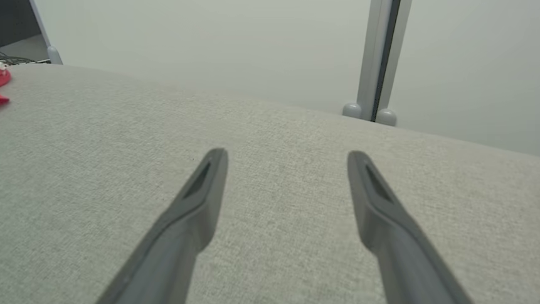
| the point at (x=236, y=61) camera range | 70.1 centimeters |
| estimated depth of the point at (x=239, y=248) | 19.7 centimeters |
| nearer of the point at (x=155, y=272) and the point at (x=291, y=143) | the point at (x=155, y=272) |
| the point at (x=81, y=245) vs the point at (x=419, y=144) farther | the point at (x=419, y=144) |
| distance from camera to the point at (x=461, y=87) | 51.4 centimeters |
| Euclidean the point at (x=236, y=61)–the point at (x=419, y=144) | 50.0 centimeters |
